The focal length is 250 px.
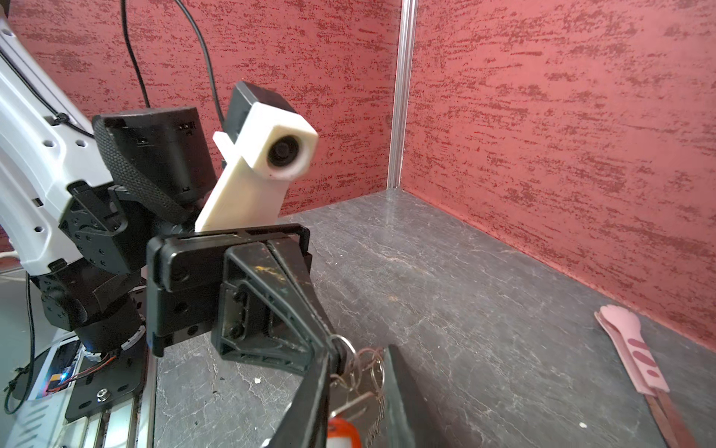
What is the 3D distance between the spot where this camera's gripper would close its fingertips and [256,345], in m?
0.075

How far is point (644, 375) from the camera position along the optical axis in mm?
320

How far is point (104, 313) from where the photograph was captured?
32.3cm

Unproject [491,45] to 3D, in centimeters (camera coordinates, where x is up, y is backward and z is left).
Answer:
(36.7, -57.6, -31.5)

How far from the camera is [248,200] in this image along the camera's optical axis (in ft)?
0.514

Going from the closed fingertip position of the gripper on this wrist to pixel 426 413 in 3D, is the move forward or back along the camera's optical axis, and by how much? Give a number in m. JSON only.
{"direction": "back", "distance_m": 0.032}

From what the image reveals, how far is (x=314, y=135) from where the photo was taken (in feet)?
0.449

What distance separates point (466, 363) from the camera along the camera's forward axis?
1.176 ft

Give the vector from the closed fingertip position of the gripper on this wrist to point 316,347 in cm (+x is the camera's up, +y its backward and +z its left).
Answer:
(-0.6, -2.2, 1.6)

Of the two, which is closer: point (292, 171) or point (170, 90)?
point (292, 171)

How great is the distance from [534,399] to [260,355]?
0.364m

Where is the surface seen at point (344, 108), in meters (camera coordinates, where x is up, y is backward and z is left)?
(0.307, -0.763, 0.028)

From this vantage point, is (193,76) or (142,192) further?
(193,76)

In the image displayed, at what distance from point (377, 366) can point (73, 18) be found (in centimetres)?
70.4

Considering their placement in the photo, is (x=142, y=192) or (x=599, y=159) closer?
(x=142, y=192)

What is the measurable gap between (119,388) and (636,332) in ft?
2.305

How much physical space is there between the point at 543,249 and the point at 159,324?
2.289 ft

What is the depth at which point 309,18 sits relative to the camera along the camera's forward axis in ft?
2.044

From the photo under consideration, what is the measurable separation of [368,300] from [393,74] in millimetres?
679

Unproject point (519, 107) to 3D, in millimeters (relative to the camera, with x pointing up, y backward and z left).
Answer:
(226, -555, -366)

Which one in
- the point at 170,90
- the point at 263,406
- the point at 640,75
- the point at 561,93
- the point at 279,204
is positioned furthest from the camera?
the point at 170,90

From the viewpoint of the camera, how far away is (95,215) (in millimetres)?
198

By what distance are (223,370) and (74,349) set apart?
0.717 ft

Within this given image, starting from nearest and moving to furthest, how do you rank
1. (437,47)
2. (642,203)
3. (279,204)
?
1. (279,204)
2. (642,203)
3. (437,47)

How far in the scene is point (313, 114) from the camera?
71.9cm

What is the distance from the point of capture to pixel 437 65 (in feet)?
2.321

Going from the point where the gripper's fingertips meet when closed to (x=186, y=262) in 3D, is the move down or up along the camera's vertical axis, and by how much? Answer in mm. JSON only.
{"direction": "up", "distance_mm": 29}
